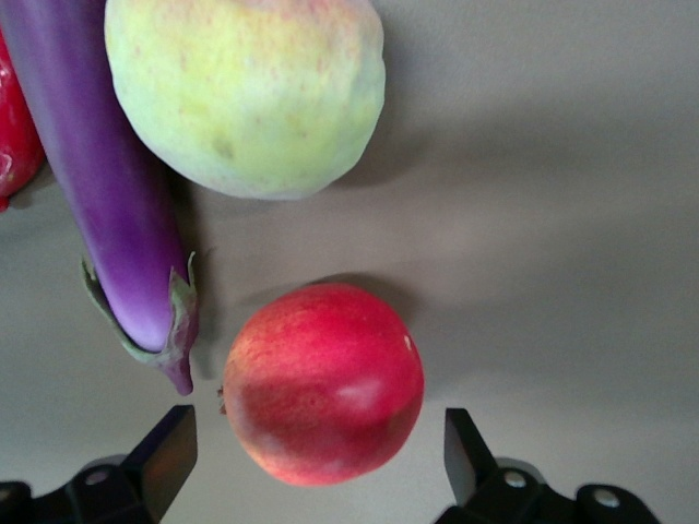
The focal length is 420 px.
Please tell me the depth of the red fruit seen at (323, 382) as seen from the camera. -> ~0.142 m.
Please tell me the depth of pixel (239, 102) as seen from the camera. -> ~0.102 m.
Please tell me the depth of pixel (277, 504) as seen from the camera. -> ~0.263 m.
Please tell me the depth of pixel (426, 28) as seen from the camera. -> ~0.153 m.
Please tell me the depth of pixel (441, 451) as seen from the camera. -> ~0.229 m.
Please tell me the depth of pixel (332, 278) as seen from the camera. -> ~0.198 m.
